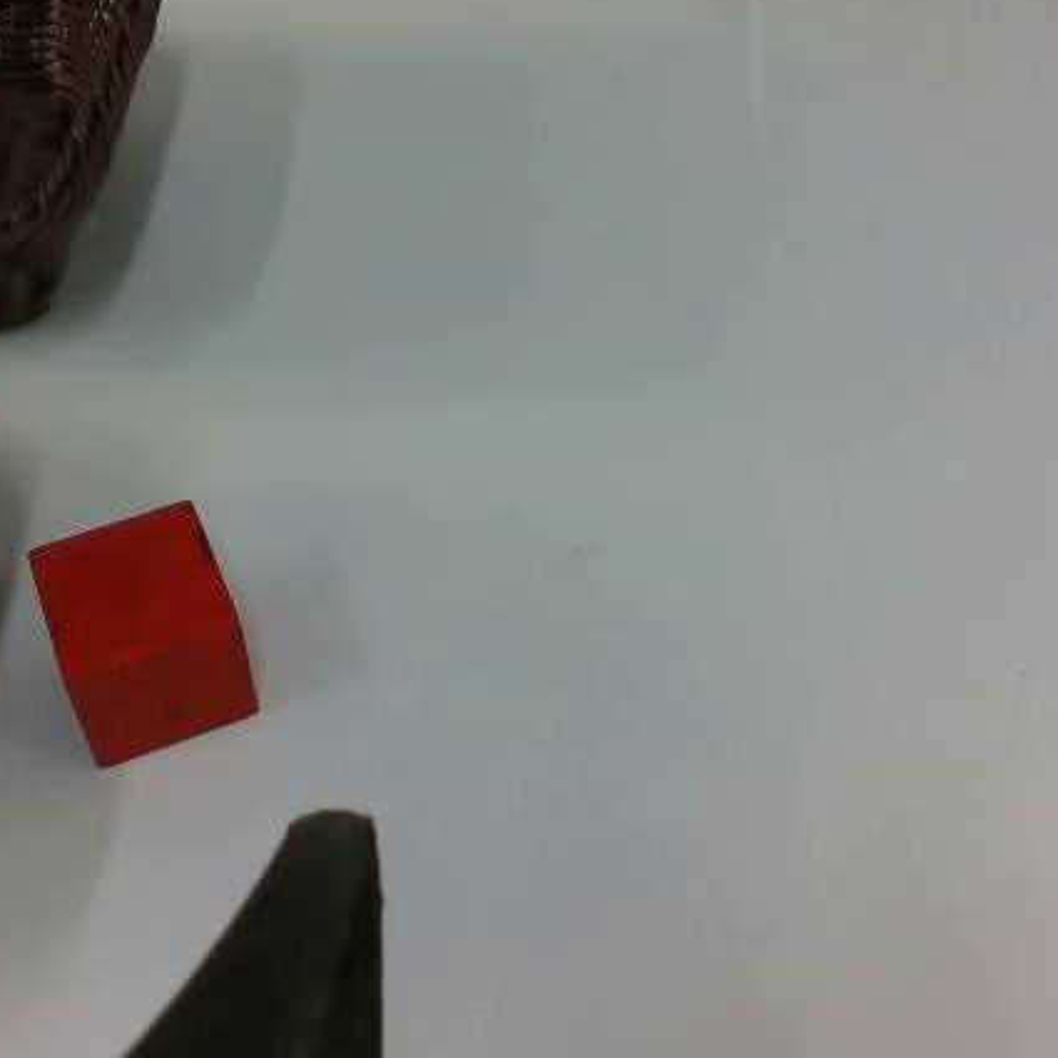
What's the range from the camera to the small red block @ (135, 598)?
about 0.418 metres
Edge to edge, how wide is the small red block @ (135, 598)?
about 0.048 metres
